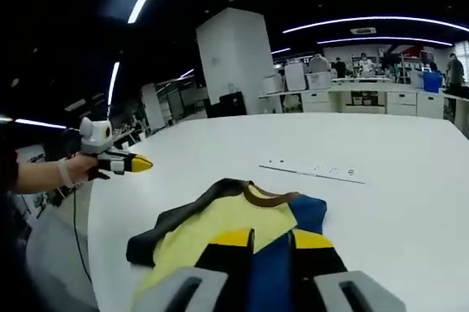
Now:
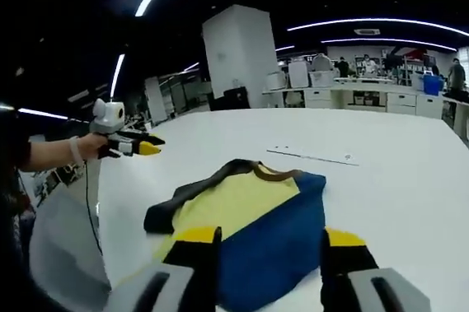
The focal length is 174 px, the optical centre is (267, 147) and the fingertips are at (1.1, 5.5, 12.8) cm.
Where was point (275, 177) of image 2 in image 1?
[267, 201]
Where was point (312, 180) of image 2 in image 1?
[311, 207]
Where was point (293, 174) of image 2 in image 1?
[289, 199]
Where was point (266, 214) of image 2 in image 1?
[259, 252]
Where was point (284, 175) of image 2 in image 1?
[278, 199]
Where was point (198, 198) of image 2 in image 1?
[181, 228]
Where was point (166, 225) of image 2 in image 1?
[148, 257]
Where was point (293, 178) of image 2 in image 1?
[288, 203]
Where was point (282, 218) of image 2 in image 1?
[276, 256]
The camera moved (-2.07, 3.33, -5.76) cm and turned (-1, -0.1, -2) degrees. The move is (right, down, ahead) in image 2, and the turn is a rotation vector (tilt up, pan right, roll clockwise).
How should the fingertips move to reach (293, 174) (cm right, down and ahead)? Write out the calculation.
Match in image 1: (289, 199)
Lens distortion: small
Corrected for the turn = (289, 199) rotated by (1, 0.1, 2) degrees = (287, 196)
Disparity in y = 196 − 174 = 22 px
Pixels from centre = 196 − 147 = 49 px
Depth = (focal length × move down − pixels from centre × move ahead) / disparity = (174 × 3.33 − 49 × (-5.76)) / 22 = (579.42 − (-282.24)) / 22 = 861.66 / 22 = 39.2 cm
Right of the camera ≈ 6.0 cm
Down from the camera ≈ 6.2 cm
From the fingertips = (right, down, depth) − fingertips = (6.0, 6.2, 39.2) − (1.1, 5.5, 12.8) = (4.9, 0.7, 26.4) cm
Between the fingers? no
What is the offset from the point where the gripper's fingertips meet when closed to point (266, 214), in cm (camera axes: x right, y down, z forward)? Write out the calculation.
Match in image 1: (259, 252)
Lens distortion: too large to triangulate
Estimated depth ≈ 27.1 cm
Right of the camera ≈ -0.2 cm
Down from the camera ≈ 10.9 cm
From the fingertips = (right, down, depth) − fingertips = (-0.2, 10.9, 27.1) − (1.1, 5.5, 12.8) = (-1.3, 5.4, 14.3) cm
Between the fingers? no
